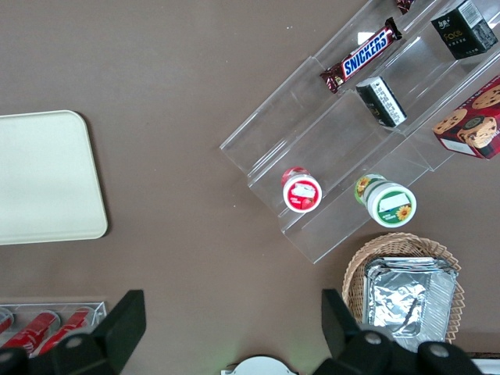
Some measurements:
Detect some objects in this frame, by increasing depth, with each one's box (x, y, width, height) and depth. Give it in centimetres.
1. small black box: [356, 77, 50, 50], 41.4 cm
2. chocolate candy bar: [320, 18, 82, 75], 47.6 cm
3. clear plastic bin: [221, 0, 279, 262], 57.2 cm
4. round wicker basket: [342, 233, 123, 110], 60.6 cm

